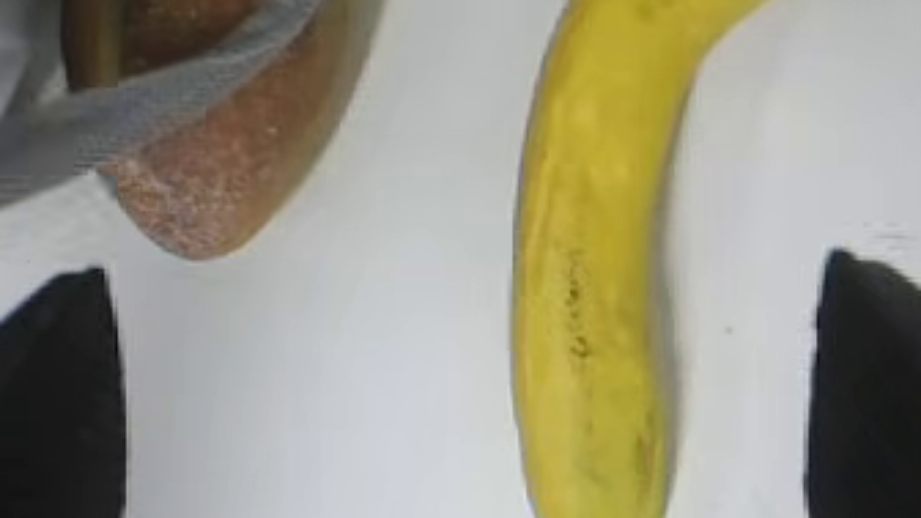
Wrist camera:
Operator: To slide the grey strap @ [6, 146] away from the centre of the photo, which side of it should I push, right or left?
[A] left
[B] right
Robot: B
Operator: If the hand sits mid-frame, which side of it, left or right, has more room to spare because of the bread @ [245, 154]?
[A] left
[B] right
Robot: B
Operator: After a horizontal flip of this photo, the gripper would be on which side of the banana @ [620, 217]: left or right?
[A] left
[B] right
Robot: B
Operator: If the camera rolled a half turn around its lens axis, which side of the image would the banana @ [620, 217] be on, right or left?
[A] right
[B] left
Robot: B
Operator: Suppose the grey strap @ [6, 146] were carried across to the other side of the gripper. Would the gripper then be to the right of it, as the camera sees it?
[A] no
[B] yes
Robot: A
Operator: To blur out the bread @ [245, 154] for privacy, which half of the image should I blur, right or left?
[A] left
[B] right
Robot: A
